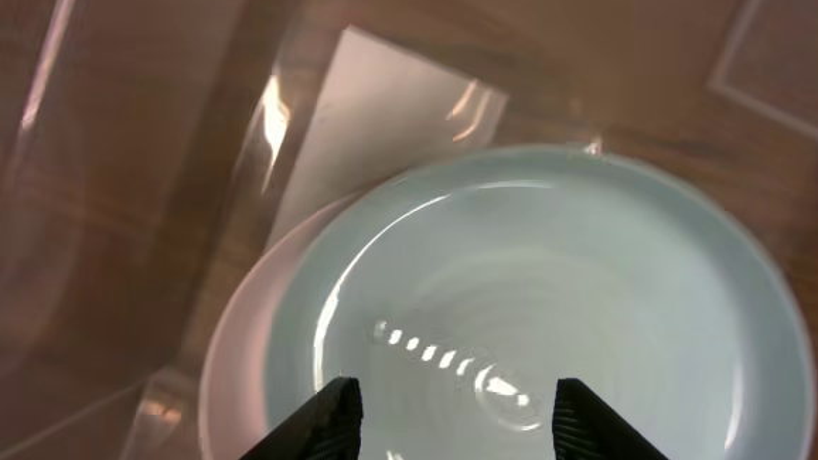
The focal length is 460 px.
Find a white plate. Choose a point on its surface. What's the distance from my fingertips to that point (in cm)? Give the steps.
Where the fingertips would meet: pixel (447, 406), depth ≈ 9.5 cm
White plate: pixel (532, 265), depth ≈ 19.3 cm
Ahead = object depth − fingertip depth = 19.3 − 9.5 = 9.8 cm
Right of the fingertips ≈ 3.5 cm
Down from the fingertips ≈ -2.3 cm
Distance = √(ahead² + right² + down²) = √(9.8² + 3.5² + (-2.3)²) = 10.7 cm
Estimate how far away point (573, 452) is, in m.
0.079
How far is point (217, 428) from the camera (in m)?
0.200
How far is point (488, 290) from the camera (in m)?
0.194
